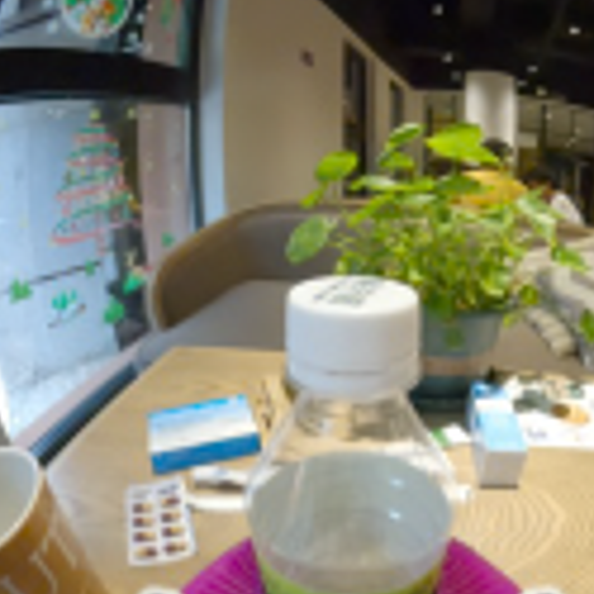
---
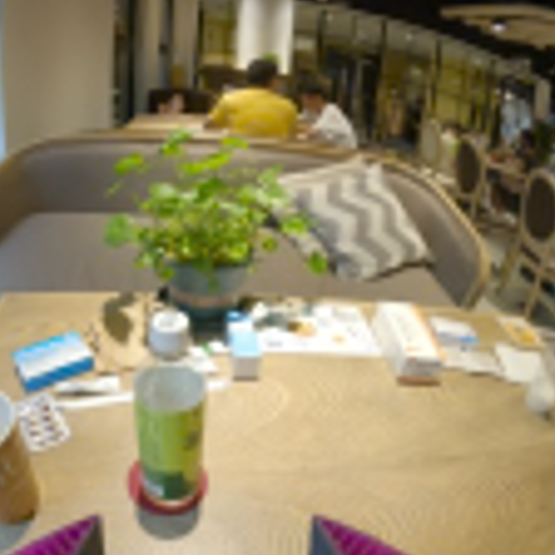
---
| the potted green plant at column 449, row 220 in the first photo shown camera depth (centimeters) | 36.4 |
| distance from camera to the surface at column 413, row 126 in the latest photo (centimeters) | 622.7 |
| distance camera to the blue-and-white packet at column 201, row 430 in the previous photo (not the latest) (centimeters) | 36.3 |
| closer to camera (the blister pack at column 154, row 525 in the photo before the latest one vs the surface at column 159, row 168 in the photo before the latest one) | blister pack at column 154, row 525 in the photo before the latest one |
